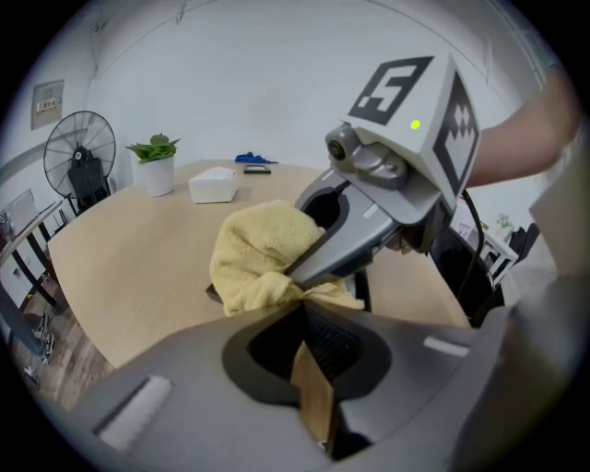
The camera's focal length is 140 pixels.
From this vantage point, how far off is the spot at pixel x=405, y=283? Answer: 16.2 cm
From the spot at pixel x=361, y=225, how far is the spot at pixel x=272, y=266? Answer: 7.6 cm
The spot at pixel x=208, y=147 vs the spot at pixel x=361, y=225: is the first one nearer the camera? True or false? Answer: false
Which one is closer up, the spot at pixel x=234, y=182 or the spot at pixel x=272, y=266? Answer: the spot at pixel x=272, y=266
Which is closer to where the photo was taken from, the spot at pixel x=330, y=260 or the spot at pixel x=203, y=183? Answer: the spot at pixel x=330, y=260
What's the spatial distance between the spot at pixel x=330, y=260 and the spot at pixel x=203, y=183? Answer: 29.2 cm
